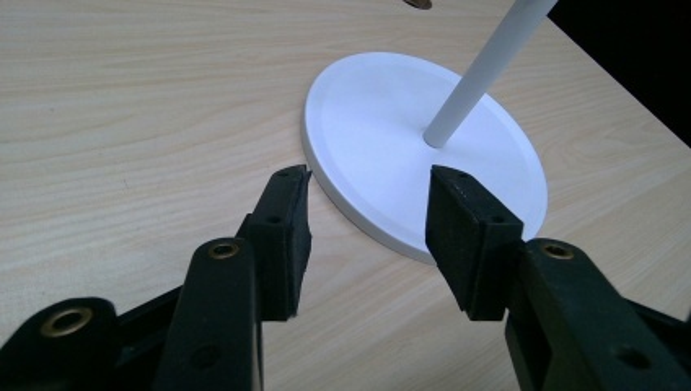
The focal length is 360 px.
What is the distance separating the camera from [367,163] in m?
0.25

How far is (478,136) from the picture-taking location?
0.31 m

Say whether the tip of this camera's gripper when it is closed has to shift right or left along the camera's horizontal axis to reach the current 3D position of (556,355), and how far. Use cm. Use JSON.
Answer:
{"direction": "right", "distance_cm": 2.6}

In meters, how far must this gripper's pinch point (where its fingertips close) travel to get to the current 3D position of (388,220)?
0.12

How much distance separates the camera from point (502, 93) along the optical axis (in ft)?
1.24

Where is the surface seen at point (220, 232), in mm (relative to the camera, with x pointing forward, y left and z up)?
(201, 71, -21)

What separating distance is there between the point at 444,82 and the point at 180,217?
26.0cm

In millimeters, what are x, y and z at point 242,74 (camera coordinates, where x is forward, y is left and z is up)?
(275, 81, 95)

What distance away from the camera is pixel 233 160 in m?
0.23

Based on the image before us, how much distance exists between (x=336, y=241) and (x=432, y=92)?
18.0 centimetres

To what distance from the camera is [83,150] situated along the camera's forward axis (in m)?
0.20

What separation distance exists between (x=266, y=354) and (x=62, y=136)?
171mm

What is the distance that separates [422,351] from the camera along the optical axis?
0.20 meters

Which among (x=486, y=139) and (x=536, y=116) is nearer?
(x=486, y=139)

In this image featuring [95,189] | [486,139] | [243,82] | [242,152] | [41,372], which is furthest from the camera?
[486,139]

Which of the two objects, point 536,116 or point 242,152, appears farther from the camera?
point 536,116

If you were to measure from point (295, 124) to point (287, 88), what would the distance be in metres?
0.04

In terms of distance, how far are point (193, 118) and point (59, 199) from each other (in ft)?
0.29

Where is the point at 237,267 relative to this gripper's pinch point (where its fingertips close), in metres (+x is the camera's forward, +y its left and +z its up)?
(-0.042, 0.031, -0.012)

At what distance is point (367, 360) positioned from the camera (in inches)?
7.35

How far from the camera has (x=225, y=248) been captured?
0.250 feet

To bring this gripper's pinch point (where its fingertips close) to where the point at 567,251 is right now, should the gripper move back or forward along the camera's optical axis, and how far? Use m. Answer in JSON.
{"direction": "back", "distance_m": 0.037}

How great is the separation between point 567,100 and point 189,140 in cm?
41.6

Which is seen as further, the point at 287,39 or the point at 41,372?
the point at 287,39

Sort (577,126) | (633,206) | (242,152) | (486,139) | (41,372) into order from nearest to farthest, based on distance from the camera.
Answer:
(41,372)
(242,152)
(486,139)
(633,206)
(577,126)

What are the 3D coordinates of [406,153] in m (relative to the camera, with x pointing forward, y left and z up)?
(0.266, -0.046, 0.031)

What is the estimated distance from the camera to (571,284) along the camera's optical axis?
65mm
